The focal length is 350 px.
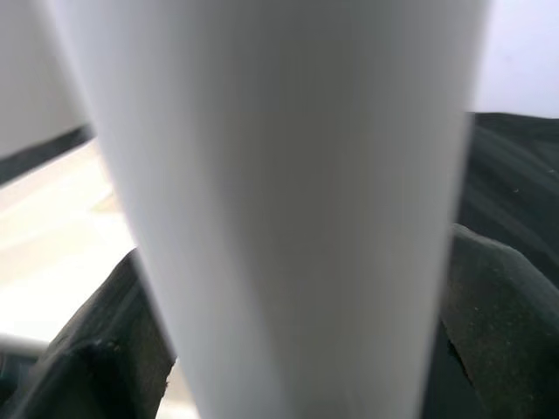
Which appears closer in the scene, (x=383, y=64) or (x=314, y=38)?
(x=314, y=38)

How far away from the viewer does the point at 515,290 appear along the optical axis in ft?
0.20

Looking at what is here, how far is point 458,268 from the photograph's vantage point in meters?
0.07

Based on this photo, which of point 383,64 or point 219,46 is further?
point 383,64

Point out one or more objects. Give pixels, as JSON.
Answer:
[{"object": "leg", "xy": [279, 209]}]

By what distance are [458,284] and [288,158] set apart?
4.8 cm

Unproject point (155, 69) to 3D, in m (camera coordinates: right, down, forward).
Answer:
(-0.022, -0.023, 0.061)

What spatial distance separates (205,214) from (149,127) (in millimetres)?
26

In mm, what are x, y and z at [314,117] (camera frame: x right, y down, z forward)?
(5, -12, 49)

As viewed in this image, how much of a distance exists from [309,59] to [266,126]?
1.1 centimetres

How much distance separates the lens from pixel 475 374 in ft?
0.24

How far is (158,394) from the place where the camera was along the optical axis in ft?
0.23

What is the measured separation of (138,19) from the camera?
2.42 inches

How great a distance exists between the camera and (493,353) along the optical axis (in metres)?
0.07

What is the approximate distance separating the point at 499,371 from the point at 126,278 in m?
0.07

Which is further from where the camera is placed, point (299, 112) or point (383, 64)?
point (383, 64)

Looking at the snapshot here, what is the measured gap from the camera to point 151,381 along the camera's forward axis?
0.07 metres

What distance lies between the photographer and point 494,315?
66 millimetres
